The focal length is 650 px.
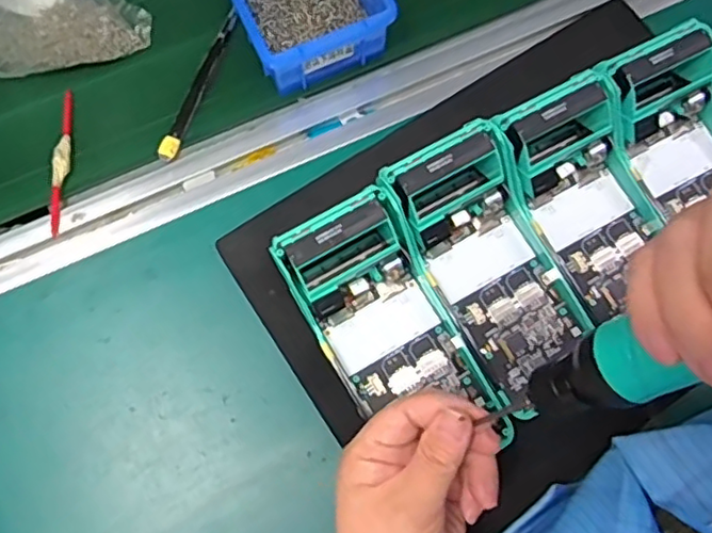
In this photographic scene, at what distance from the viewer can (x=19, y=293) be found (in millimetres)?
436

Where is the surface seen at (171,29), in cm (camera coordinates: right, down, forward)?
(-13.9, -17.9, 48.9)

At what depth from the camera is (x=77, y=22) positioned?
471 millimetres

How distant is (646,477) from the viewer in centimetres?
30.5

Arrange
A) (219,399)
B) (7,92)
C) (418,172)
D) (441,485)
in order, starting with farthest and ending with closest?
(7,92) > (219,399) > (418,172) > (441,485)

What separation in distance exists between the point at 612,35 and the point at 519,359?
0.26 metres

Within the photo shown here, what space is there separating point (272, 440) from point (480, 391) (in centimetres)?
13.3

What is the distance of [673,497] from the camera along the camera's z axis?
0.29m

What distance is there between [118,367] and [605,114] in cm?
34.8

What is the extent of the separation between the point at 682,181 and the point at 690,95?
2.22 inches

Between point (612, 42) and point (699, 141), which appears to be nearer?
point (699, 141)

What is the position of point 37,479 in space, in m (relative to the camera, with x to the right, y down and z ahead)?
(-0.197, 0.132, 0.402)

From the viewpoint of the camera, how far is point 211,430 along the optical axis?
1.343 ft

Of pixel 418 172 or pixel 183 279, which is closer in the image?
pixel 418 172

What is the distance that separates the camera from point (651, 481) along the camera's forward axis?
30.2 centimetres

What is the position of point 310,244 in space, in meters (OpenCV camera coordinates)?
(-0.025, -0.012, 0.362)

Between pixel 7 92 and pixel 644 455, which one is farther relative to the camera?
pixel 7 92

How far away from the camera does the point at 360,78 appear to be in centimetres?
48.1

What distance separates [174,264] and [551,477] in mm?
275

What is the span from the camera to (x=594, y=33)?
0.49 metres

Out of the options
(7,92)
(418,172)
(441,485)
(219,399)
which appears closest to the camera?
(441,485)

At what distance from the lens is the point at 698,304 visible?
0.18 metres

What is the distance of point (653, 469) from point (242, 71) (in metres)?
0.36
